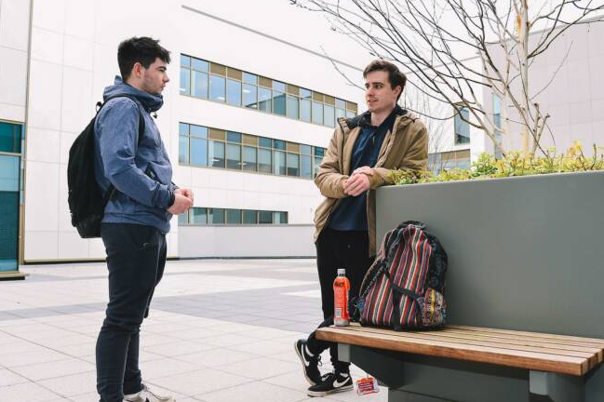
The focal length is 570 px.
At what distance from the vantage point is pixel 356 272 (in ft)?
11.8

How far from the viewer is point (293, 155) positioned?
31.4 meters

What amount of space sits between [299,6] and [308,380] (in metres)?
2.41

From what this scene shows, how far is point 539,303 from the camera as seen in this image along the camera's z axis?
105 inches

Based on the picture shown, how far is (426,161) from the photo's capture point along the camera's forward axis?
12.1ft

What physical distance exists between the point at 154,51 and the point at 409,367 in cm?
223

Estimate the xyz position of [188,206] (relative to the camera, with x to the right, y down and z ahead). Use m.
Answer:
(-0.58, 0.03, 2.90)

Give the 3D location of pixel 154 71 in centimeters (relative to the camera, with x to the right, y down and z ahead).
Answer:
(-79, -70, 307)

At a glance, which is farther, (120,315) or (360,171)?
(360,171)

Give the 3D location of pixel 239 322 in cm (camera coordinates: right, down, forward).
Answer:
(-76, 148, 687)

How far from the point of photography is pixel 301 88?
31.6 meters

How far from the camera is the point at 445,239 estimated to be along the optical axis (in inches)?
119

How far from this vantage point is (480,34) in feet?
11.4

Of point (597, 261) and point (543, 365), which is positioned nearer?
point (543, 365)

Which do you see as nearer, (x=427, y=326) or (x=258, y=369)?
(x=427, y=326)

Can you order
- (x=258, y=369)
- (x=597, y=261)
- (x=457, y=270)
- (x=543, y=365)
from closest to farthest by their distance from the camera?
(x=543, y=365), (x=597, y=261), (x=457, y=270), (x=258, y=369)

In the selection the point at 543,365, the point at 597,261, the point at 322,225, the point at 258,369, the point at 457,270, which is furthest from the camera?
the point at 258,369

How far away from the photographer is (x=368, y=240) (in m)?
3.63

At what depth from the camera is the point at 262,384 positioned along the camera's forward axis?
3.96 meters

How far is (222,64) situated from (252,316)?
73.1 feet

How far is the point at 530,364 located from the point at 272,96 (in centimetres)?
2893

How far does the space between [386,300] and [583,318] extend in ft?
2.95

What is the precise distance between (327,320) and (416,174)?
108cm
